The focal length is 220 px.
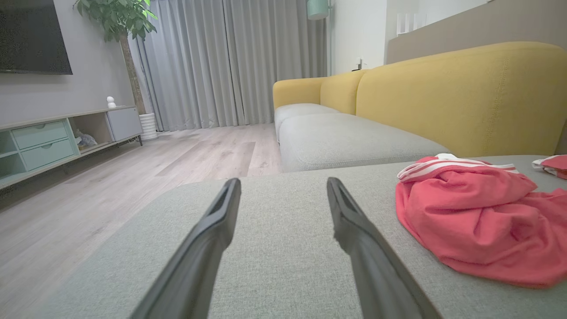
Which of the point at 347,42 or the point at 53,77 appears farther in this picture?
the point at 347,42

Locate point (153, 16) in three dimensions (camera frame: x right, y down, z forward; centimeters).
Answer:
(-179.0, -208.8, 286.6)

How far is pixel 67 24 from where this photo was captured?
207.2cm

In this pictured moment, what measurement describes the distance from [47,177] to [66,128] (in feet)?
1.706

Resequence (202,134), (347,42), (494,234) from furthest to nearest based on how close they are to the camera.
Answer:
(202,134) → (347,42) → (494,234)

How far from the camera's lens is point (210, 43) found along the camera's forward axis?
338.3 cm

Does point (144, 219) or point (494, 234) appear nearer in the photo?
point (494, 234)

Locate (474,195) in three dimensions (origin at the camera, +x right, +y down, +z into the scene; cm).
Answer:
(20.8, 2.9, 22.8)

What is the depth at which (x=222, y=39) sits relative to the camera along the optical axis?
337.7 centimetres

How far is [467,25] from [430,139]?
0.661 meters

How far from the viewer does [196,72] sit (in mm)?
3513

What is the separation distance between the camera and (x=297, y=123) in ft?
4.279

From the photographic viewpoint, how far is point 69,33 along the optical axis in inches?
82.70

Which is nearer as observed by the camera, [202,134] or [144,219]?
[144,219]

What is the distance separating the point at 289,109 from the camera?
2.247m

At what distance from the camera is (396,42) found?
162.6 centimetres

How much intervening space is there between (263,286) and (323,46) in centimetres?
397.9

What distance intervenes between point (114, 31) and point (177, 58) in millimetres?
928

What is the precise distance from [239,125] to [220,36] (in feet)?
4.647

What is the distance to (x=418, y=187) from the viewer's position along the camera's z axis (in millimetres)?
278

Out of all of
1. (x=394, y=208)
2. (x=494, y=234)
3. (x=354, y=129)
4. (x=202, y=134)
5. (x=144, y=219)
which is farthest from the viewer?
(x=202, y=134)

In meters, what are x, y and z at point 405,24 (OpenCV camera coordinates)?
(0.974, -1.154, 1.683)

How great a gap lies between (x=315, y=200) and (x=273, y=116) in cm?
357.7
